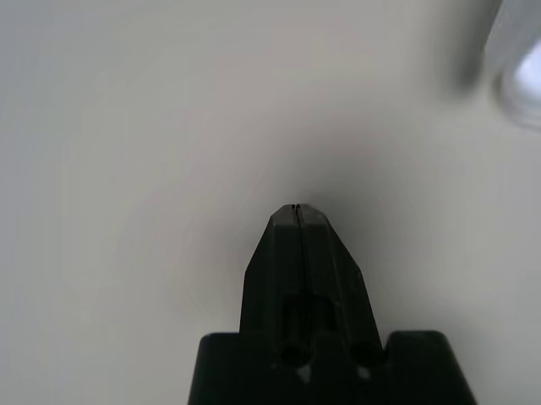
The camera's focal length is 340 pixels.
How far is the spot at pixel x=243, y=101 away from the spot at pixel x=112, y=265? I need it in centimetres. 12.0cm
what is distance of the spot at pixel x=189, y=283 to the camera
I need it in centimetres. 17.6cm
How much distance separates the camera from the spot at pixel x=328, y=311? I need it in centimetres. 7.5cm
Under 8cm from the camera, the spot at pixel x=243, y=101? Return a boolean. false
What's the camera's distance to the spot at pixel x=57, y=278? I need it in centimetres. 20.5cm
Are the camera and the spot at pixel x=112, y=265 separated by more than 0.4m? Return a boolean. false
